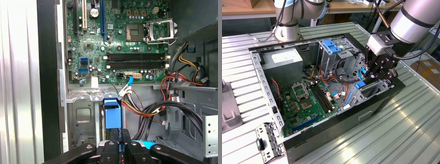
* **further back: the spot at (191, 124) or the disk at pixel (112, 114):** The spot at (191, 124)
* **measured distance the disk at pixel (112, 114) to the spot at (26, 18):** 30.8 cm
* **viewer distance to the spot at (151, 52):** 33.5 cm
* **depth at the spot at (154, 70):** 33.1 cm
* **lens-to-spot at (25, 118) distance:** 32.0 cm
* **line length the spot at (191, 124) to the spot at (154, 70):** 16.3 cm
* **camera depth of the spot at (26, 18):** 31.3 cm
